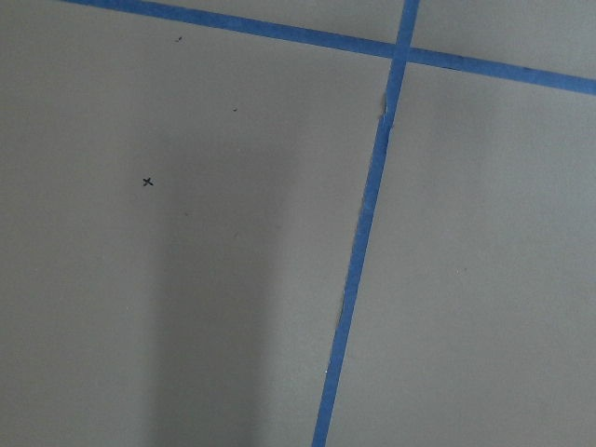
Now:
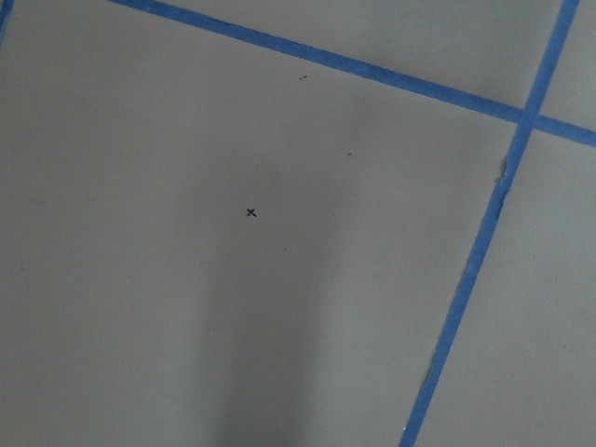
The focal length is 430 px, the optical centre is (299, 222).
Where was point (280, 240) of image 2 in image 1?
[181, 205]
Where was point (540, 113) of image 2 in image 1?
[412, 45]
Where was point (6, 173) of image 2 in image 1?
out of view
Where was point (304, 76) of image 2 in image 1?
[180, 38]
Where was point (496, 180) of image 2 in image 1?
[379, 116]
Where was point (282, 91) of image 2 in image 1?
[160, 56]
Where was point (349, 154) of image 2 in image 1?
[235, 110]
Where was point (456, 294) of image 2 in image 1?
[357, 234]
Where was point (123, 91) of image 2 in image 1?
[3, 76]
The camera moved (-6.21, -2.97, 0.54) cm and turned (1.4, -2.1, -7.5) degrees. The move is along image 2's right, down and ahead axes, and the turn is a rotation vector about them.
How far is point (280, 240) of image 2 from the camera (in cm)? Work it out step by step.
In image 1: (181, 205)
Lens distortion: small
With the camera's turn undone = (181, 205) rotated by (-1.4, 2.1, 7.5) degrees = (200, 202)
Parallax in x = 200 - 280 = -80 px
Pixels from centre = 200 - 299 = -99 px
Depth = (focal length × move right - pixels from centre × move ahead) / parallax = (430 × (-6.21) - (-99) × 0.54) / (-80) = (-2670.3 - (-53.46)) / (-80) = -2616.84 / (-80) = 32.7 cm
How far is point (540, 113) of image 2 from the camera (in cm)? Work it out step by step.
In image 1: (412, 45)
Lens distortion: small
With the camera's turn undone = (412, 45) rotated by (-1.4, 2.1, 7.5) degrees = (449, 72)
Parallax in x = 449 - 540 = -91 px
Pixels from centre = 449 - 299 = 150 px
Depth = (focal length × move right - pixels from centre × move ahead) / parallax = (430 × (-6.21) - 150 × 0.54) / (-91) = (-2670.3 - 81) / (-91) = -2751.3 / (-91) = 30.2 cm
